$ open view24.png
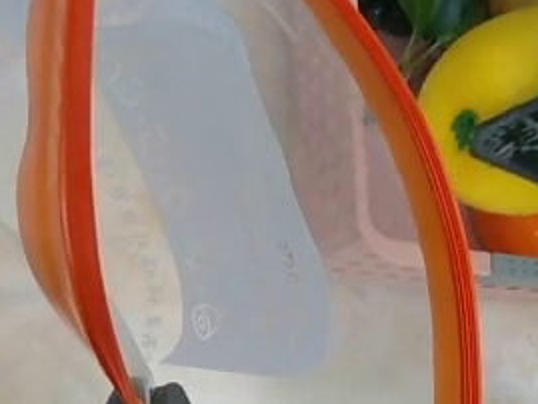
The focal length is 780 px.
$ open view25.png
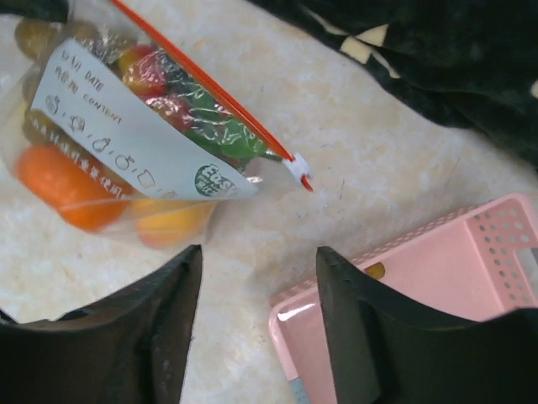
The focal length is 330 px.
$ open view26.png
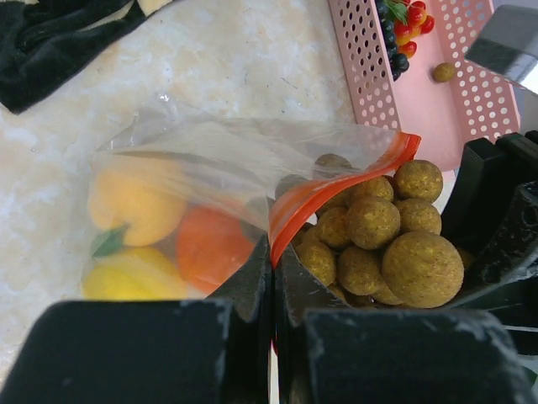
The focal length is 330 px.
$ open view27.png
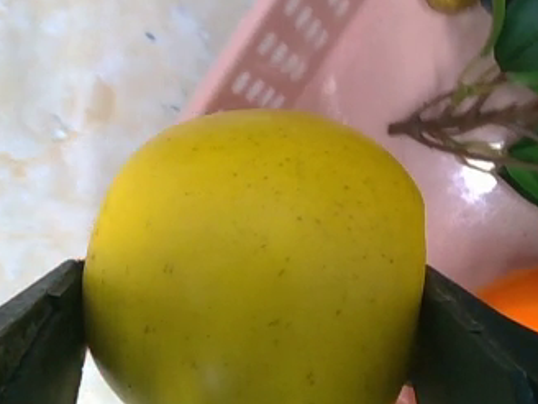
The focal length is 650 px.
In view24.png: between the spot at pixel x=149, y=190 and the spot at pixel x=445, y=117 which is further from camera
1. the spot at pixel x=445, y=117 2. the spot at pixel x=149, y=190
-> 2
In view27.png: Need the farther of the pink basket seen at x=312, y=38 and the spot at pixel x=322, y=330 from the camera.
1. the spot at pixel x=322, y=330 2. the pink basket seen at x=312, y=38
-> 2
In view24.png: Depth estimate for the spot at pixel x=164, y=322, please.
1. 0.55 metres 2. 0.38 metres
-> 2
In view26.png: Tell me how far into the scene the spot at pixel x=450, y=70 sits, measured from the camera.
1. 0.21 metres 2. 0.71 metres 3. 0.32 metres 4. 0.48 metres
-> 4
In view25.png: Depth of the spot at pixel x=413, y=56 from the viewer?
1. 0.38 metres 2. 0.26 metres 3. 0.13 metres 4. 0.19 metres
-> 1
